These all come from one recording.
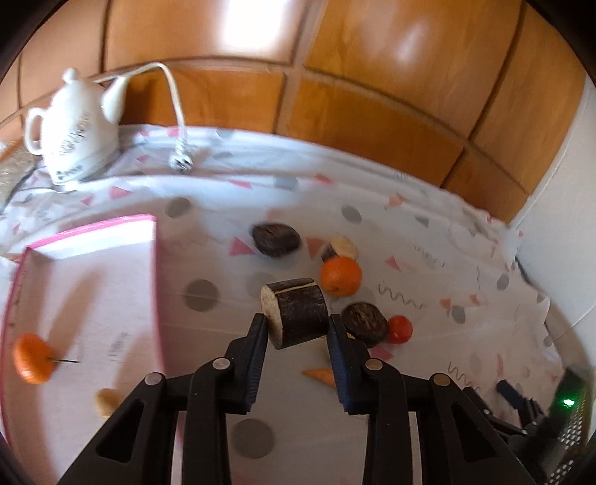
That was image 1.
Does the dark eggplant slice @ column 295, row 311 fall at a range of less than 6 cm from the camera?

nope

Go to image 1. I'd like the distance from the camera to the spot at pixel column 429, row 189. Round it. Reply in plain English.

Seen from the camera, the spot at pixel column 429, row 189 lies at a depth of 42 cm.

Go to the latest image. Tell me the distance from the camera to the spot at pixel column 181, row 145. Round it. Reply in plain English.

The camera's distance to the spot at pixel column 181, row 145 comes out to 25 cm.

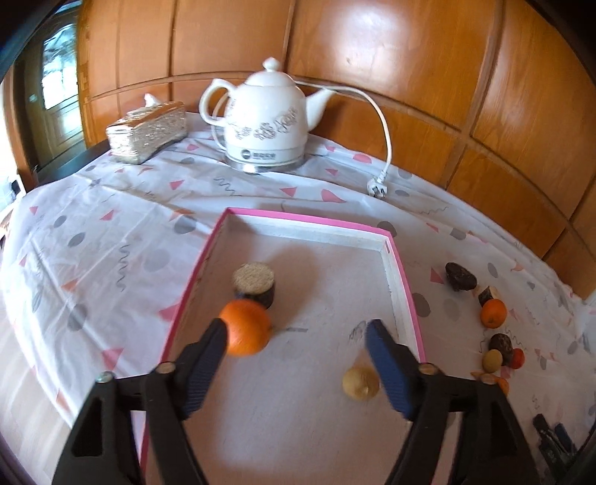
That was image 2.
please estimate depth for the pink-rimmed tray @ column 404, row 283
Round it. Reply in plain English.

The pink-rimmed tray @ column 404, row 283 is at a depth of 20 cm.

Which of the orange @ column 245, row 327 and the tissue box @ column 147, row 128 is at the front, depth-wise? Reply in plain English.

Measured from the camera, the closer of the orange @ column 245, row 327 and the tissue box @ column 147, row 128 is the orange.

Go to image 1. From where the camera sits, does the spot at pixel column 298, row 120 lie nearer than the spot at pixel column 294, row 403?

nope

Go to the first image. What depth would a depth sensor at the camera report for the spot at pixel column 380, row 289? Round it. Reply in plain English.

The estimated depth of the spot at pixel column 380, row 289 from the camera is 24 cm.

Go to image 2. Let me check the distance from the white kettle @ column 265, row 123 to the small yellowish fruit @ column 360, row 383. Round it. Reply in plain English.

The 3D distance between the white kettle @ column 265, row 123 and the small yellowish fruit @ column 360, row 383 comes to 35 cm.

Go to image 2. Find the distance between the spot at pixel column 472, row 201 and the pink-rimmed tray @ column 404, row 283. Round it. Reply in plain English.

In the real scene, the spot at pixel column 472, row 201 and the pink-rimmed tray @ column 404, row 283 are separated by 36 cm, point to point.

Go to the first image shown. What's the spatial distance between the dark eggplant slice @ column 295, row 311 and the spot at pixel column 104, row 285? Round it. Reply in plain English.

The segment joining the dark eggplant slice @ column 295, row 311 and the spot at pixel column 104, row 285 has a length of 18 cm.

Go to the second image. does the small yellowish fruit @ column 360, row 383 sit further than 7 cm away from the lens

yep

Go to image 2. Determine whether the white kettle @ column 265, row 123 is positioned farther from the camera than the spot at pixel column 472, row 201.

nope

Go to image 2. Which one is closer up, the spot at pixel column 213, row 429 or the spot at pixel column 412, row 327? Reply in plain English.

From the camera's viewpoint, the closer of the spot at pixel column 213, row 429 and the spot at pixel column 412, row 327 is the spot at pixel column 213, row 429.

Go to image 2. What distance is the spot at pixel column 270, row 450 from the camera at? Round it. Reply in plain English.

From the lens, the spot at pixel column 270, row 450 is about 12 cm away.

